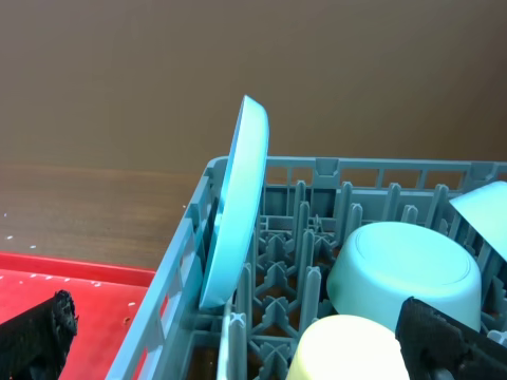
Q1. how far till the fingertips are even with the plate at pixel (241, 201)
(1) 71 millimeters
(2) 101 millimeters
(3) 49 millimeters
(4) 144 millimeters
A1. (2)

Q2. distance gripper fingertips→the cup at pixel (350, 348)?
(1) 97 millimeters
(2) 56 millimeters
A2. (1)

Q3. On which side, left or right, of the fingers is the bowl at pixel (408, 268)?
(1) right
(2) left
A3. (1)

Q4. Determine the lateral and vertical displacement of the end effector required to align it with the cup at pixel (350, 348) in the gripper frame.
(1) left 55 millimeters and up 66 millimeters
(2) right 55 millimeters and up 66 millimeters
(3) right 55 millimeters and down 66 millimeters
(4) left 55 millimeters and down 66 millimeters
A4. (3)

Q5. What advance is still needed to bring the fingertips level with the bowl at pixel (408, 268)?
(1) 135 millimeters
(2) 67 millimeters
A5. (1)

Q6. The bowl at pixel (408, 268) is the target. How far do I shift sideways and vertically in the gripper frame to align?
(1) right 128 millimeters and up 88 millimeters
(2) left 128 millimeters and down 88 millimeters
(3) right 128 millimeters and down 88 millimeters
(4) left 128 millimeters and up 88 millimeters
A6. (3)

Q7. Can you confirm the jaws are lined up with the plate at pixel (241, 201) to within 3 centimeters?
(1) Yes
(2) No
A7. (1)

